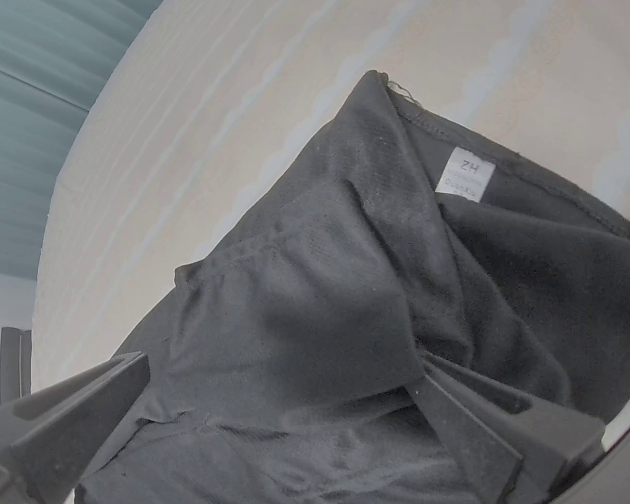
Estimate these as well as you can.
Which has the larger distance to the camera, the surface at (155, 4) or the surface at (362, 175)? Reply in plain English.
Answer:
As for the surface at (155, 4) and the surface at (362, 175), the farther away is the surface at (155, 4).
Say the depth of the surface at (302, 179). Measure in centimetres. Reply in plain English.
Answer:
From where the picture was taken, the surface at (302, 179) is about 13.9 cm away.
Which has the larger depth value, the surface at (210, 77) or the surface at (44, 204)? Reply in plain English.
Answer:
Of the two, the surface at (210, 77) and the surface at (44, 204), the farther is the surface at (44, 204).
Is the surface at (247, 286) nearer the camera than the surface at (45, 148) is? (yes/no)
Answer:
Yes.
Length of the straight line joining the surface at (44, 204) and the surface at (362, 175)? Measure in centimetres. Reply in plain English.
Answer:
The vector from the surface at (44, 204) to the surface at (362, 175) has a length of 208.2 cm.
